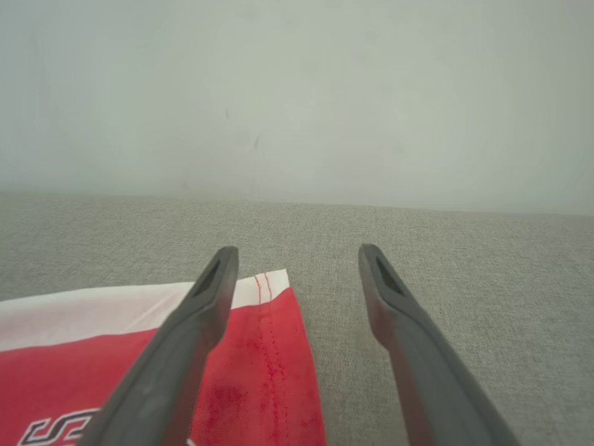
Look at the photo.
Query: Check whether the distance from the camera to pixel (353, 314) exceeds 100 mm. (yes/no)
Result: yes
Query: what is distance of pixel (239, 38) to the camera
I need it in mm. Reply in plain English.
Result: That's 352 mm.
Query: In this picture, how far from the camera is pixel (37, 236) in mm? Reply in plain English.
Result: 234 mm, roughly.
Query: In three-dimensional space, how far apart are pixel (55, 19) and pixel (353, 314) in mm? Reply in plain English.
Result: 481 mm or so.
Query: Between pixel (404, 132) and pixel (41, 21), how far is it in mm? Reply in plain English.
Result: 456 mm
